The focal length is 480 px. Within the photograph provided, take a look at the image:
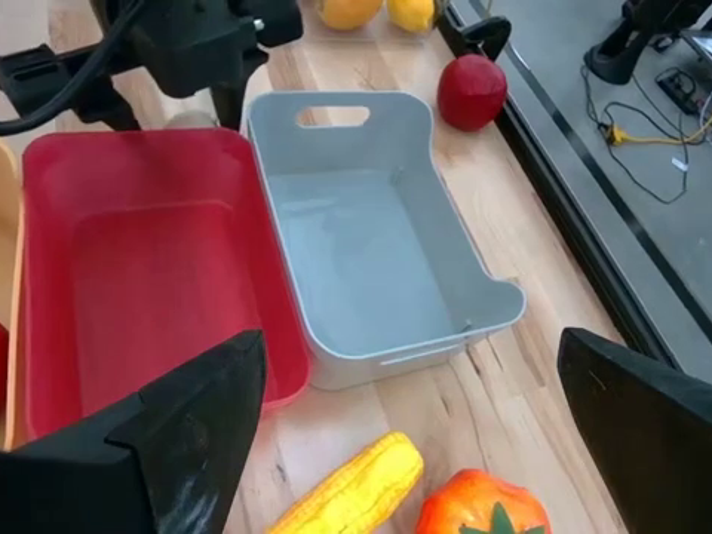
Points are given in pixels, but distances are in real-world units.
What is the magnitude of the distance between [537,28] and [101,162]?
2644mm

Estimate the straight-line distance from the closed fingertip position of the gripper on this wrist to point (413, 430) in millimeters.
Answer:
221

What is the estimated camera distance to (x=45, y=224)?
0.28m

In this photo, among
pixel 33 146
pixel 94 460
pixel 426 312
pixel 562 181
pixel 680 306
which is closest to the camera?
pixel 94 460

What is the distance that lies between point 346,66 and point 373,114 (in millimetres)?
151

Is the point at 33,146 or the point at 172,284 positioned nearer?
the point at 33,146

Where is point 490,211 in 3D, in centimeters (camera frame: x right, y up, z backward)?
(12.1, 5.0, -43.3)

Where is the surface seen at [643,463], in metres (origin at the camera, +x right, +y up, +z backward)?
(0.047, -0.032, -0.077)

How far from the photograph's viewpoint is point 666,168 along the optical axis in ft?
6.73

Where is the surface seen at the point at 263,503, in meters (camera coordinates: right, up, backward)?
(-0.051, -0.131, -0.267)

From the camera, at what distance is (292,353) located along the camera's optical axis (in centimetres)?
26.7

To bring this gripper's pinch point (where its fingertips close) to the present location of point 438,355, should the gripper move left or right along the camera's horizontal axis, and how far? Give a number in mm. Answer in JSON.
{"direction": "right", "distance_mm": 38}

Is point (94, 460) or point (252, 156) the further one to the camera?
point (252, 156)

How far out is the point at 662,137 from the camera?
85.67 inches

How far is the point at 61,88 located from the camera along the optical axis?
258mm

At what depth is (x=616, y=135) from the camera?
2.06 meters

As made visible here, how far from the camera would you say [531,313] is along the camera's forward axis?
1.265 feet

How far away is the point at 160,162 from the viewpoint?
1.037 ft

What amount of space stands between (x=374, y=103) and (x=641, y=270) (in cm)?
166.5

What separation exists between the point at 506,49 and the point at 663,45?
1157mm

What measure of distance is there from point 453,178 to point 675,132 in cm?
235.3

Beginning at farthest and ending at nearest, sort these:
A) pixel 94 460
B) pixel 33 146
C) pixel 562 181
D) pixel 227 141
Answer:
pixel 562 181 > pixel 227 141 > pixel 33 146 > pixel 94 460

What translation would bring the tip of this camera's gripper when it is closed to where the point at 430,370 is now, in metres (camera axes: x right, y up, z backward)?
(0.039, -0.053, -0.227)

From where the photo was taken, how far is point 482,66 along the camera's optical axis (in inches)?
17.58

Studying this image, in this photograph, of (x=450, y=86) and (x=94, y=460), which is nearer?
(x=94, y=460)

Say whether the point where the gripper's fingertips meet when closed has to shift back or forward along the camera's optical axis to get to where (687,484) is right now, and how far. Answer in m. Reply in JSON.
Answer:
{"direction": "back", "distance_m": 0.041}

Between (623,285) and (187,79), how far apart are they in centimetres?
36.9
